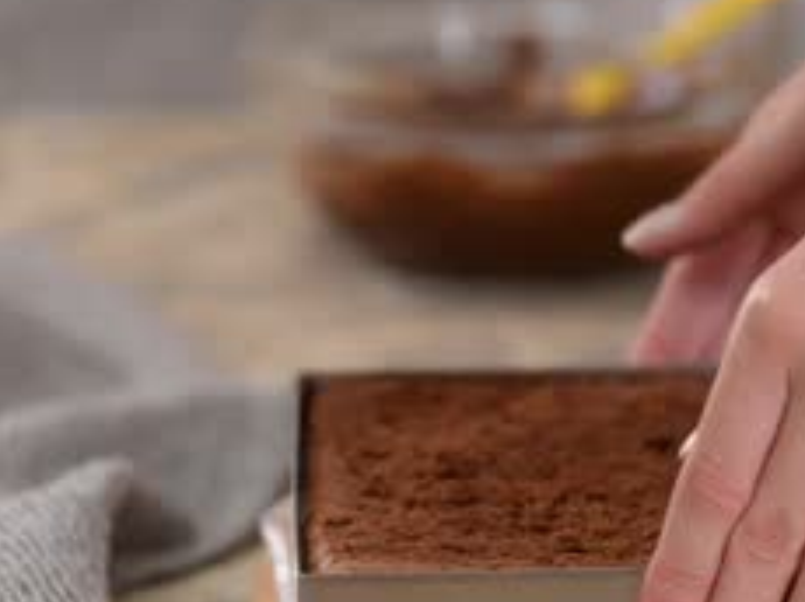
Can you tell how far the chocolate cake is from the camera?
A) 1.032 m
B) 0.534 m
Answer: A)
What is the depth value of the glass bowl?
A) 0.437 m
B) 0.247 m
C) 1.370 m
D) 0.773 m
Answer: C)
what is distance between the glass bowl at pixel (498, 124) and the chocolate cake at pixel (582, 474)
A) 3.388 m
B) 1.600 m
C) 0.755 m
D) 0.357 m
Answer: D)
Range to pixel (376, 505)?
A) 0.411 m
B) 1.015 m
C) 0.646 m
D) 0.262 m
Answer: B)
